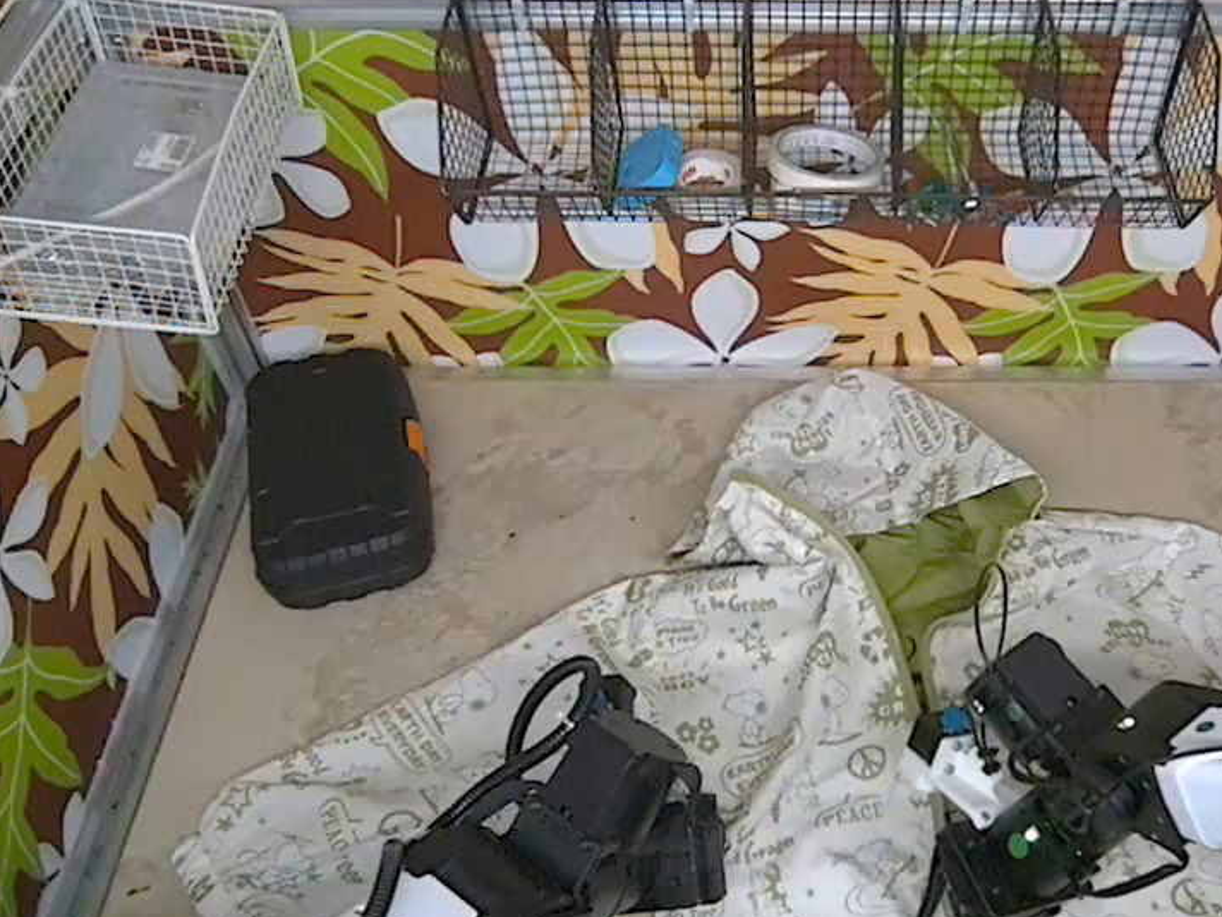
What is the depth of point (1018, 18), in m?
0.947
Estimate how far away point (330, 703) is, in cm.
100.5
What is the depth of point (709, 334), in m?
1.244
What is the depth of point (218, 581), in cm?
108.5
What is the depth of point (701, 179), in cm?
98.5
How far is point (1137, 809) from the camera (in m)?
0.666
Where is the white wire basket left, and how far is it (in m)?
(108, 151), 0.873 m
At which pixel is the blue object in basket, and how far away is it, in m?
(651, 160), 0.952 m
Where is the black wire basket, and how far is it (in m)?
(850, 85), 1.012 m
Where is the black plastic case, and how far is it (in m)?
(335, 442), 1.106 m
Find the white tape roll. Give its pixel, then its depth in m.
(804, 157), 1.007 m
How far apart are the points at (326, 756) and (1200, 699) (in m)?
0.643
